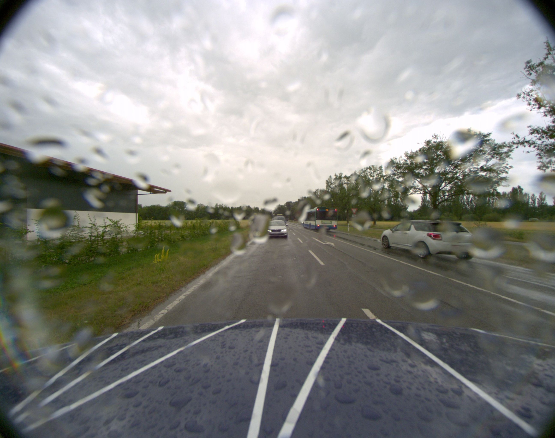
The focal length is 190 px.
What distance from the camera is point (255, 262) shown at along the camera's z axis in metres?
7.52

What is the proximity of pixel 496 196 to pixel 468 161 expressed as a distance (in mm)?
4036

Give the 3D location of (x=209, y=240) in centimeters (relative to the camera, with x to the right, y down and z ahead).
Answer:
(-634, 177, 1782)

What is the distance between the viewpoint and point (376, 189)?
1338 inches

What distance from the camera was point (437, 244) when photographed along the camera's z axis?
21.3ft

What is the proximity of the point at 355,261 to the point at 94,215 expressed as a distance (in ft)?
106

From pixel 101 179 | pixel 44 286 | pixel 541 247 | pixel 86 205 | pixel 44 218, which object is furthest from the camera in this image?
pixel 101 179

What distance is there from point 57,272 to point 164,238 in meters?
6.37

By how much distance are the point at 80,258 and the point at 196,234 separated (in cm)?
1064

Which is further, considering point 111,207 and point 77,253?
point 111,207

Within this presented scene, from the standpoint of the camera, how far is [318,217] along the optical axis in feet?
69.3

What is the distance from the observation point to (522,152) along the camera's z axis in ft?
44.1

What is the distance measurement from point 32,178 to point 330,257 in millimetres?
28729

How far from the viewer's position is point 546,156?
12128mm

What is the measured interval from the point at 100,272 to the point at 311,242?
34.4 ft

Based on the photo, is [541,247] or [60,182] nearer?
[541,247]

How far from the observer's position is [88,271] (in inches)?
281

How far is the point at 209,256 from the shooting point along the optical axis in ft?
27.1

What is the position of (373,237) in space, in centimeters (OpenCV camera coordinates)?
(823, 143, 1692)

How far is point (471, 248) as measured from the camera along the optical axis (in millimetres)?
5554

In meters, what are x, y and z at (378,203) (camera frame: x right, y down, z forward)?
(17.49, -3.19, 34.18)

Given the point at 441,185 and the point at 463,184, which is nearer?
the point at 463,184

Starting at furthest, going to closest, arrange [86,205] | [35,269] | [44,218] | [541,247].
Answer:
1. [86,205]
2. [44,218]
3. [541,247]
4. [35,269]
